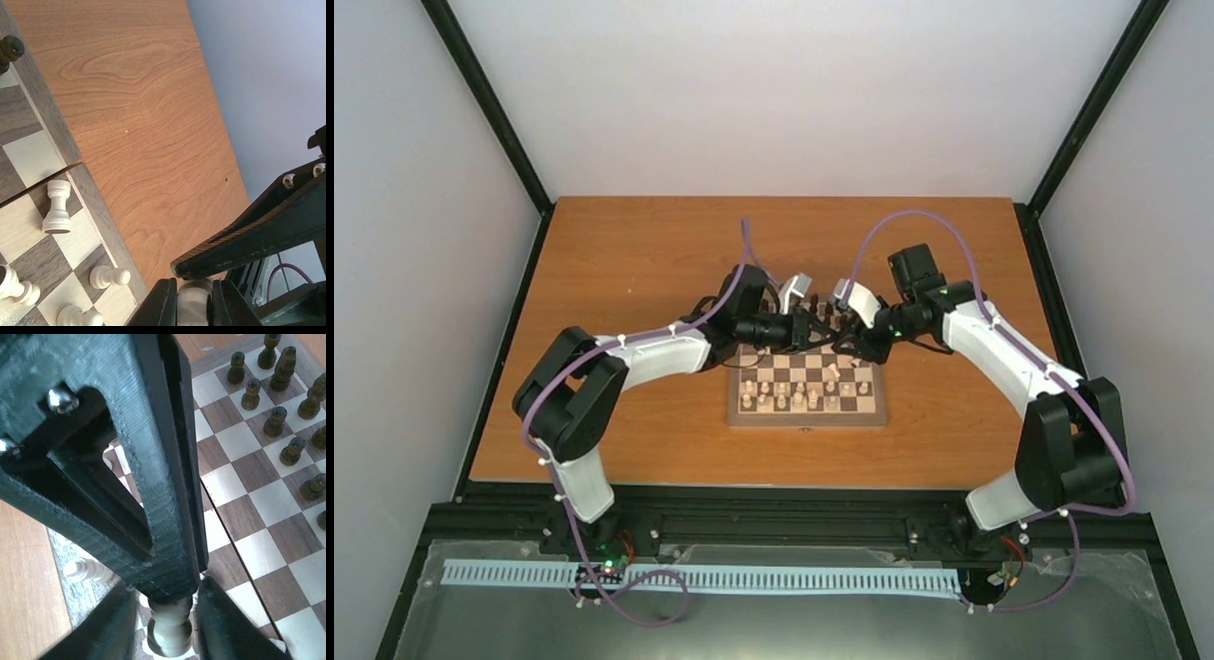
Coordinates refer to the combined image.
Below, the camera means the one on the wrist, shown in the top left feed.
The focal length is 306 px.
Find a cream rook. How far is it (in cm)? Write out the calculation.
Position in the image: (57, 206)
Endpoints: (56, 180), (56, 233)
Apparent size = 233 - 180 = 53 px
True size ≈ 3.2 cm
Depth = focal length × true size / apparent size = 306 × 3.2 / 53 = 18.5 cm
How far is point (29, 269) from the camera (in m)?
0.172
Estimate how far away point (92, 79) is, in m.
0.275
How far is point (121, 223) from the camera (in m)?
0.280
